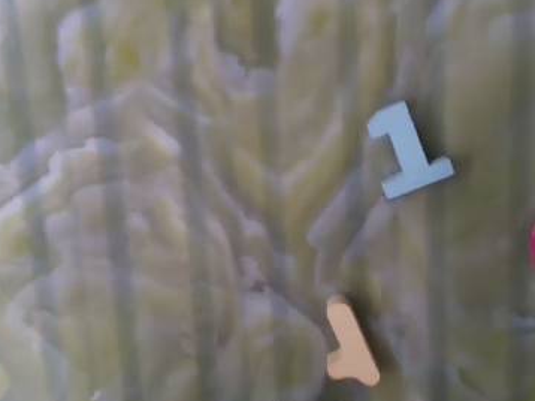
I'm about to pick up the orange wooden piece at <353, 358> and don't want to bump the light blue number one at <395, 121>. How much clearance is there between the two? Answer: 5 cm
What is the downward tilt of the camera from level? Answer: 79 deg
